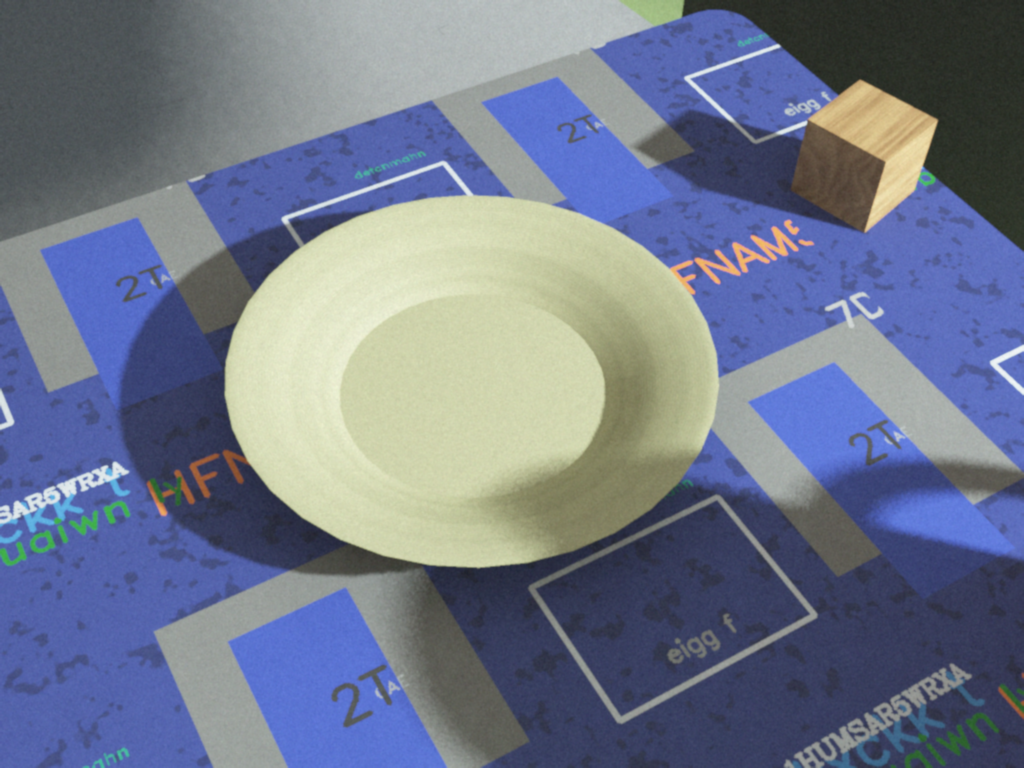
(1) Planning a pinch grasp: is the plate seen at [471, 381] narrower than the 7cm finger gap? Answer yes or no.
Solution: No
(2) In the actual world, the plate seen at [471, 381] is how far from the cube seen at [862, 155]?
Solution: 15.0cm
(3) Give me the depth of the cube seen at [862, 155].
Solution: 41.7cm
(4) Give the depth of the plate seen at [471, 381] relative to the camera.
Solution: 38.3cm
